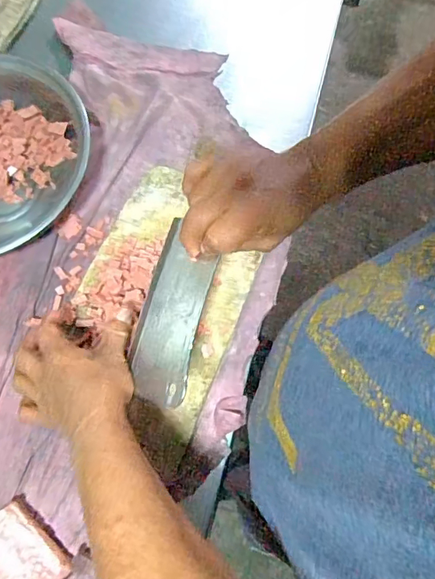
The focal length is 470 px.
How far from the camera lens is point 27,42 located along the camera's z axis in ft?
2.120

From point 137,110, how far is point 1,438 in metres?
0.467

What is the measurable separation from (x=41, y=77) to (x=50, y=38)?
132 millimetres

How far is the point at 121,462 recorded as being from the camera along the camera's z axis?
356 mm

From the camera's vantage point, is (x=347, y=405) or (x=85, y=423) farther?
(x=85, y=423)

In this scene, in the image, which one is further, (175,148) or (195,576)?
(175,148)

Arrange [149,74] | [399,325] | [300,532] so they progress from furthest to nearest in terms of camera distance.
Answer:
1. [149,74]
2. [300,532]
3. [399,325]

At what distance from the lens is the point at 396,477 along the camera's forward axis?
0.728 feet

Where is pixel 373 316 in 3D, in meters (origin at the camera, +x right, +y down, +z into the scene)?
(0.097, 0.016, 0.302)

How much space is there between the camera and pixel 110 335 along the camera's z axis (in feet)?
1.469

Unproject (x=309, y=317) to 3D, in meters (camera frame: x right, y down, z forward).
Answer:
(0.071, 0.021, 0.373)

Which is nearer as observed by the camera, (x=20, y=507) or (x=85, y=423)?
(x=85, y=423)

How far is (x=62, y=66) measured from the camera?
633mm

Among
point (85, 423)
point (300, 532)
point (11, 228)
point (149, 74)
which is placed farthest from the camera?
point (149, 74)

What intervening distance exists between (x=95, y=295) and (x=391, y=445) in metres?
0.383

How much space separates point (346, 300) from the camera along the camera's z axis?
34.1 centimetres

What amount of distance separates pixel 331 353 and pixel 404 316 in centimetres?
6.0

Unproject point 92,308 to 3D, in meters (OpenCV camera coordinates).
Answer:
(-0.146, 0.021, 0.533)

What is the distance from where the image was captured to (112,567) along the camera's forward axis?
306mm

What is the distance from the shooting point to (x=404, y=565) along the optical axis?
0.199 meters

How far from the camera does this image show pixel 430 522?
191 millimetres

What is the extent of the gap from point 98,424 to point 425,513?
254mm

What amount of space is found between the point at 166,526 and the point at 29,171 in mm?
479
